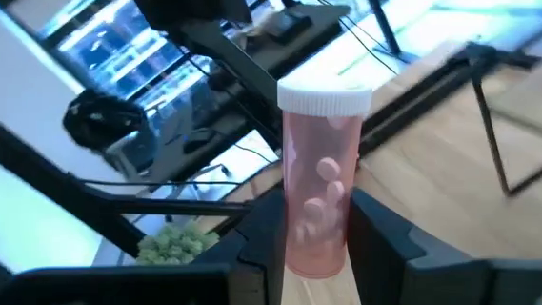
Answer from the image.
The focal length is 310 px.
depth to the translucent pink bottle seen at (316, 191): 9 centimeters
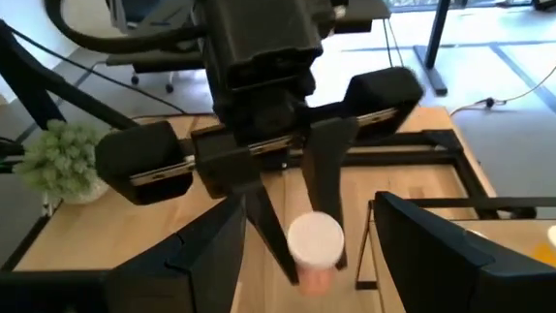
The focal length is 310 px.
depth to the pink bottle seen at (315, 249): 16 centimeters
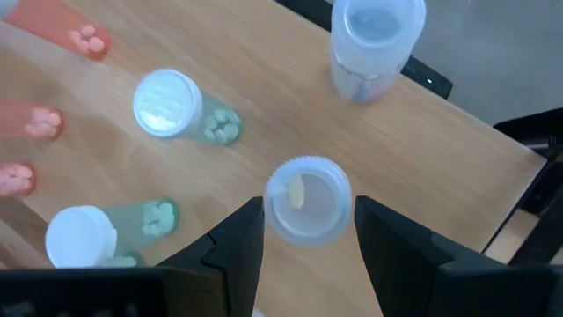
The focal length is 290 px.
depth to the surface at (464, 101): 103 centimeters
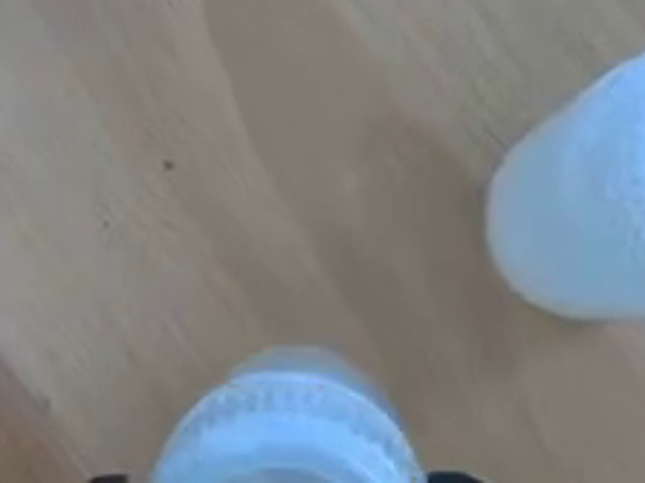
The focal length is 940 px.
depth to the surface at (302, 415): 10 centimeters
